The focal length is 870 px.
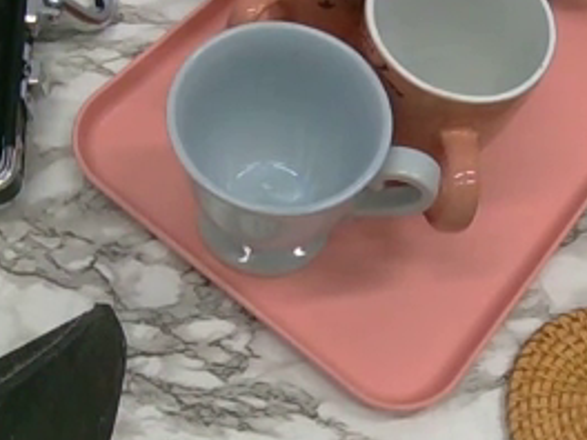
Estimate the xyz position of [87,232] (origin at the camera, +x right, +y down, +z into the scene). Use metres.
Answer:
(-0.094, 0.006, 0.418)

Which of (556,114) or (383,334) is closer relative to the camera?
(383,334)

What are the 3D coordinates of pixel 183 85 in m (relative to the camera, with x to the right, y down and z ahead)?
(-0.041, -0.052, 0.343)

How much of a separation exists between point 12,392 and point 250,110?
0.280 metres

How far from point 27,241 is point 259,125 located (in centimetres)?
11.9

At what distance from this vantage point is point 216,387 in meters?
0.393

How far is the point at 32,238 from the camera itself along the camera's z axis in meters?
0.415

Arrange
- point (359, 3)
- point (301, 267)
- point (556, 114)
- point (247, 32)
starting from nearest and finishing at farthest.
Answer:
point (247, 32) → point (359, 3) → point (301, 267) → point (556, 114)

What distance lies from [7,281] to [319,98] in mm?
162

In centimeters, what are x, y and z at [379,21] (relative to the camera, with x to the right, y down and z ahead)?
(3.6, -8.3, 36.3)

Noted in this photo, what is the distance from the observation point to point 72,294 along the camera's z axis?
1.331 ft

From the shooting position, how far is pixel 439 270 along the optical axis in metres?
0.422

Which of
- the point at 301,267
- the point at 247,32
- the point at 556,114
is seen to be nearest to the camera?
the point at 247,32

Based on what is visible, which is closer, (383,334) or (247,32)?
(247,32)

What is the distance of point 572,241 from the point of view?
1.434 feet

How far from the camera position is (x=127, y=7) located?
0.472 metres

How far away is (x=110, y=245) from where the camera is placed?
1.367 feet

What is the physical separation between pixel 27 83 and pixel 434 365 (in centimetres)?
22.5

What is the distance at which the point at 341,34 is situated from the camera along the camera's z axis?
40.8cm

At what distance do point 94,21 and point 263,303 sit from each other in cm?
16.8

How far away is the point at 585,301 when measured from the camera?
42.4cm

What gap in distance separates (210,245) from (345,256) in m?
0.065

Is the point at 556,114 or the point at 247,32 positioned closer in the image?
the point at 247,32
